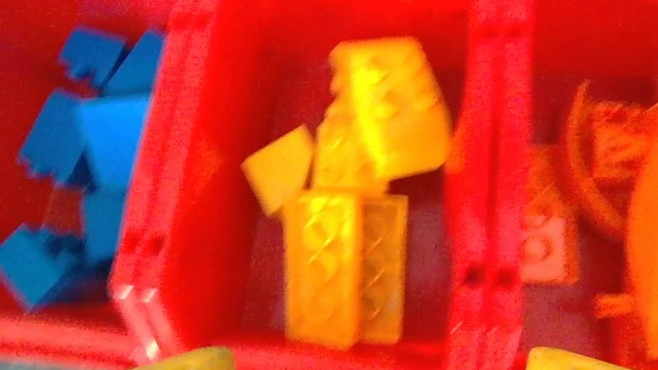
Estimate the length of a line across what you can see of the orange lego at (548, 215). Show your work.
True size ≈ 6.4 cm
Opposite edges: (548, 146), (548, 283)
Apparent size = 283 - 146 = 137 px
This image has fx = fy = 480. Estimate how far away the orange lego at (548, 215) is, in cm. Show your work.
Distance from the camera = focal length * true size / apparent size = 480 * 6.4 / 137 = 22.4 cm
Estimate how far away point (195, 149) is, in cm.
18.0
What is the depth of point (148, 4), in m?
0.220
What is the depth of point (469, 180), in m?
0.161
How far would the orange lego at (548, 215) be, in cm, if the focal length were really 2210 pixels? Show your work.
Distance from the camera = focal length * true size / apparent size = 2210 * 6.4 / 137 = 103.2 cm
